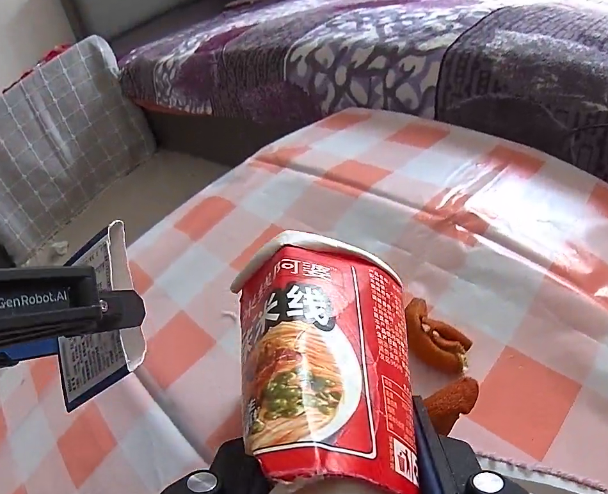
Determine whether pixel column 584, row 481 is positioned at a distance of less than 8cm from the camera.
No
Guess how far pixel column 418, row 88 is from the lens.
46cm
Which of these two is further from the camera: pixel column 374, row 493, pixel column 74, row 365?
Pixel column 74, row 365
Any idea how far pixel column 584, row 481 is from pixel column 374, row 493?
15cm
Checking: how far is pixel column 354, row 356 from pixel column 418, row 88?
46cm
